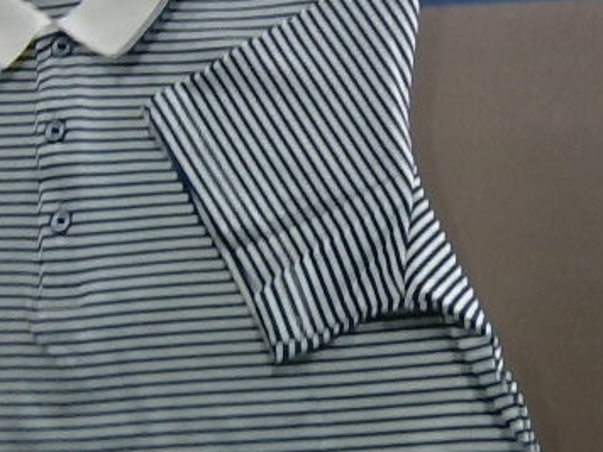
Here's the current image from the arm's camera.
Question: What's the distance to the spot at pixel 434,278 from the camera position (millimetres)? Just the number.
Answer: 389

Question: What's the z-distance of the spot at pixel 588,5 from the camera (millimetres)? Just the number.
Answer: 436

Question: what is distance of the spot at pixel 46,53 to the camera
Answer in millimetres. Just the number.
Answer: 450

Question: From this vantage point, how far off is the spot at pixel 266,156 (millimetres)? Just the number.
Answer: 412

